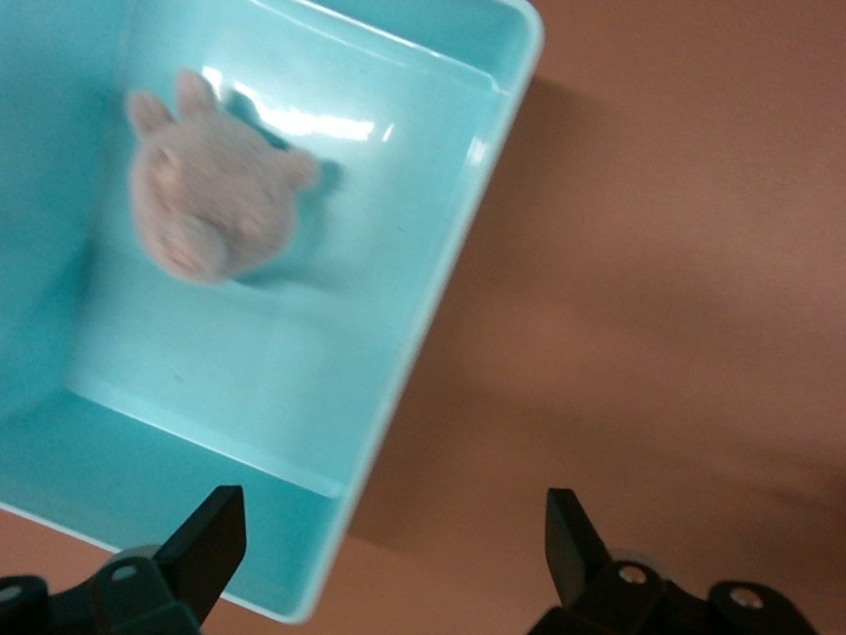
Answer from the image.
Question: Right or left: which way to slide the gripper toward the grey plush toy?
Answer: left

Question: Distance the end effector must still advance to draw even with the grey plush toy?
Answer: approx. 3.7 inches

